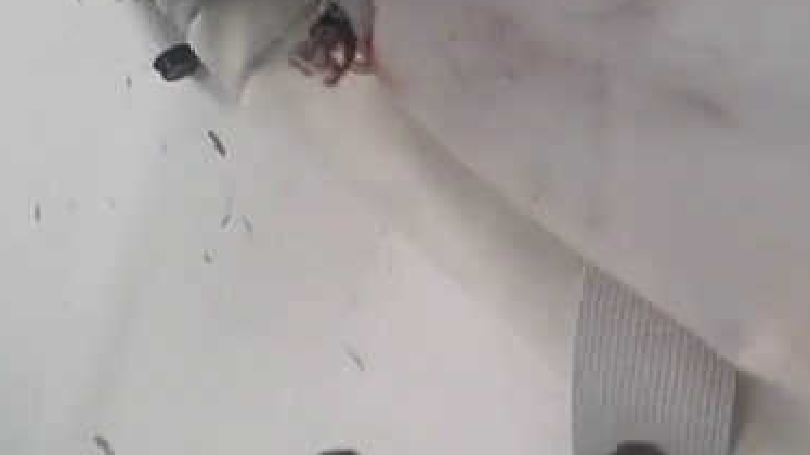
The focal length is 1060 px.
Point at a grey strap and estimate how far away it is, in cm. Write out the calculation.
Location: (644, 373)
Edges: (572, 403), (737, 403)
Size in pixels = 737 - 572 = 165 px
Physical size ~ 3.6 cm
Distance = focal length * physical size / size in pixels = 1060 * 3.6 / 165 = 23.1 cm
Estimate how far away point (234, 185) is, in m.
0.331
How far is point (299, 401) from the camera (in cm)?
33.1
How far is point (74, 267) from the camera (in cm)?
36.2
